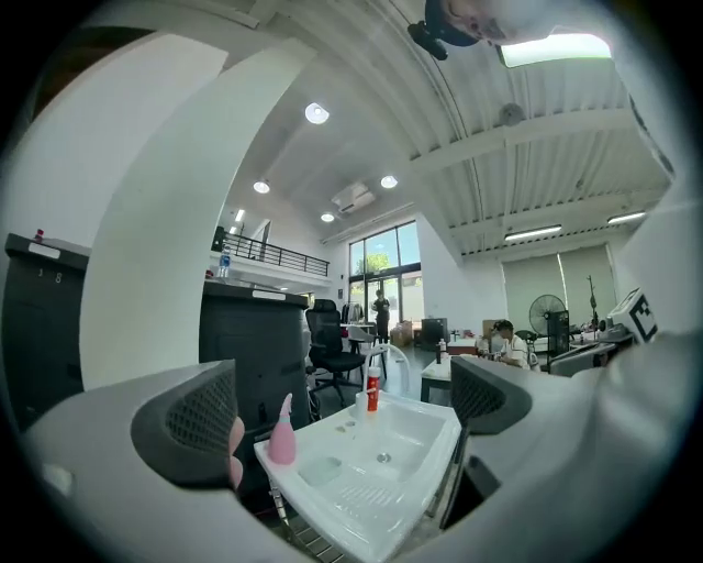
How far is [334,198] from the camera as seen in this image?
570.9 cm

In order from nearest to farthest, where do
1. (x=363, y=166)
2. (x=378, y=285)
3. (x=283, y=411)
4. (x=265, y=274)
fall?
(x=283, y=411) → (x=363, y=166) → (x=265, y=274) → (x=378, y=285)

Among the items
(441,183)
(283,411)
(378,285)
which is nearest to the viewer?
(283,411)

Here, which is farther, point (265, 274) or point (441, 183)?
point (265, 274)

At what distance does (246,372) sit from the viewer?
476 millimetres

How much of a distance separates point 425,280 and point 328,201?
4688mm

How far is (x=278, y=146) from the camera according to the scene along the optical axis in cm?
384.7

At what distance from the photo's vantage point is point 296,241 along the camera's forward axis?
683.3cm

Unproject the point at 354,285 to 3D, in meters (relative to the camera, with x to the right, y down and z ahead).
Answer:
(0.216, 0.129, 7.050)

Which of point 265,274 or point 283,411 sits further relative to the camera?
point 265,274

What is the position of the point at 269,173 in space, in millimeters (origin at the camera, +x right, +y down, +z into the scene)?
(-2702, -3720, 4737)

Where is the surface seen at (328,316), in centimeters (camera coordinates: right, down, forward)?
(-26.1, 43.8, 211.0)

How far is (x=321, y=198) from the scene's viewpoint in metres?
6.039

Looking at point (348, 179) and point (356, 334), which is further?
point (348, 179)

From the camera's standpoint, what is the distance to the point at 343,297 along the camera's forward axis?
707.6 centimetres

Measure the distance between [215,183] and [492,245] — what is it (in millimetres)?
5211

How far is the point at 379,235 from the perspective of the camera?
259.50 inches

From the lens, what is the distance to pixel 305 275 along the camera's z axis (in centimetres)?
666.9

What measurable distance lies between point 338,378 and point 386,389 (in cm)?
65.6

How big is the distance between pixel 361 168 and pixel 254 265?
15.634ft

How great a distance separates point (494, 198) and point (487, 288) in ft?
9.437

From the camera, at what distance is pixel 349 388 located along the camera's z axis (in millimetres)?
1871

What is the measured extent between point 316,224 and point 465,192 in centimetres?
656.7
